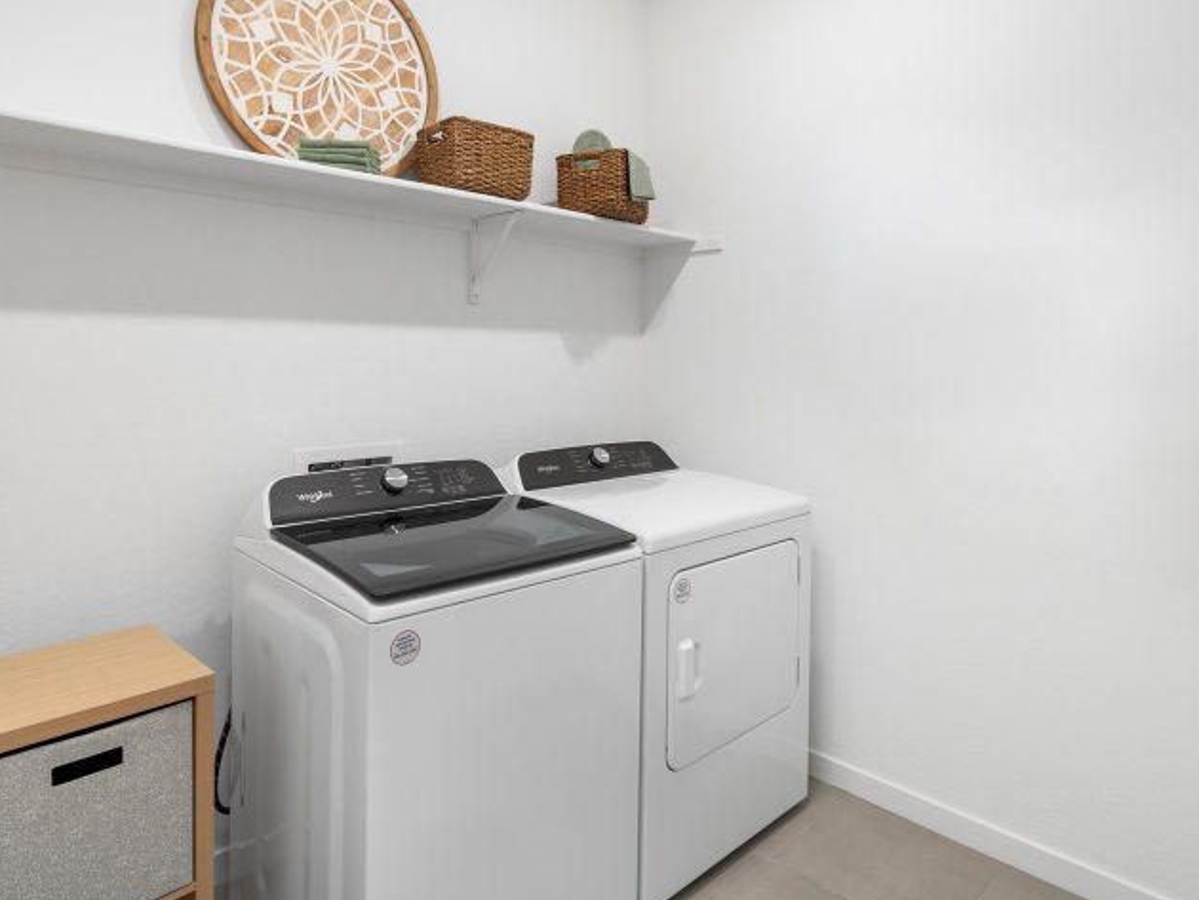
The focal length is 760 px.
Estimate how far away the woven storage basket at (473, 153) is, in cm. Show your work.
Edges: (415, 145), (533, 168)
Physical size ≈ 31.7 cm
Size in pixels = √((533 - 415)² + (168 - 145)²) = 120 px
Depth = focal length · physical size / size in pixels = 760 · 31.7 / 120 = 200.8 cm
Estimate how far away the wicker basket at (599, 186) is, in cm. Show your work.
Edges: (556, 190), (654, 191)
Physical size ≈ 29.8 cm
Size in pixels = √((654 - 556)² + (191 - 190)²) = 98 px
Depth = focal length · physical size / size in pixels = 760 · 29.8 / 98 = 231.1 cm
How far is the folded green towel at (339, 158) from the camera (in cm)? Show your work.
Edges: (298, 155), (381, 164)
Physical size ≈ 19.5 cm
Size in pixels = √((381 - 298)² + (164 - 155)²) = 83 px
Depth = focal length · physical size / size in pixels = 760 · 19.5 / 83 = 178.6 cm
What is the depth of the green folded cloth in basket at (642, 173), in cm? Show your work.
Edges: (636, 153), (642, 200)
Physical size ≈ 14.8 cm
Size in pixels = √((642 - 636)² + (200 - 153)²) = 47 px
Depth = focal length · physical size / size in pixels = 760 · 14.8 / 47 = 239.3 cm
